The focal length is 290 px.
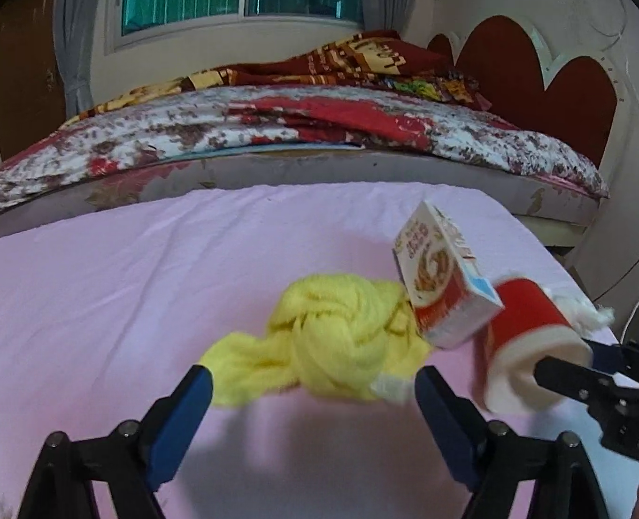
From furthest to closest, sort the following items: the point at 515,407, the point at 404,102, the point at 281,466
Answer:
the point at 404,102
the point at 515,407
the point at 281,466

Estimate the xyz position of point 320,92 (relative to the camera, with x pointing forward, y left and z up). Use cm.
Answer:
(65.4, -0.5, 43.5)

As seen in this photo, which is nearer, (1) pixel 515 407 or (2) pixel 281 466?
(2) pixel 281 466

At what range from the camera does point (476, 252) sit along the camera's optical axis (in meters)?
0.272

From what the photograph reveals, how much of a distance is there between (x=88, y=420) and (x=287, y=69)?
1.428m

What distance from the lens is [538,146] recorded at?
51.8 centimetres

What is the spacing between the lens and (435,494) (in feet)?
0.338

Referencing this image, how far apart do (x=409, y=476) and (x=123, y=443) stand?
0.440ft

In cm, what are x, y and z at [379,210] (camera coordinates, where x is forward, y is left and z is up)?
(32.2, -6.9, 5.7)

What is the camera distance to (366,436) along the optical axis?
0.432ft

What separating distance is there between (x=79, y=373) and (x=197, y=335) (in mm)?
98

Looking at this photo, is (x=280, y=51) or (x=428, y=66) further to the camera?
(x=280, y=51)

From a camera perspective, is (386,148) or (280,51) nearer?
(386,148)

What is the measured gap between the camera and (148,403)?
132 millimetres

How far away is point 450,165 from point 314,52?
134.4 cm

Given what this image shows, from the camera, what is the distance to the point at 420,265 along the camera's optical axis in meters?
0.201

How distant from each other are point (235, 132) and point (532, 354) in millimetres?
413

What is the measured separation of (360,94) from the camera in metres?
0.696

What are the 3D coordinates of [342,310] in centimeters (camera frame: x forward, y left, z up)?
(14.2, -1.2, -2.6)

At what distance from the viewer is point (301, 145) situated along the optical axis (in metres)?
0.395

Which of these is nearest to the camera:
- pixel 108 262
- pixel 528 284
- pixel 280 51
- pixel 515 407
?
pixel 515 407

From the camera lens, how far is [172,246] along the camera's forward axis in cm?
25.1

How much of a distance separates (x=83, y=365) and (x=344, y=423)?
0.182m
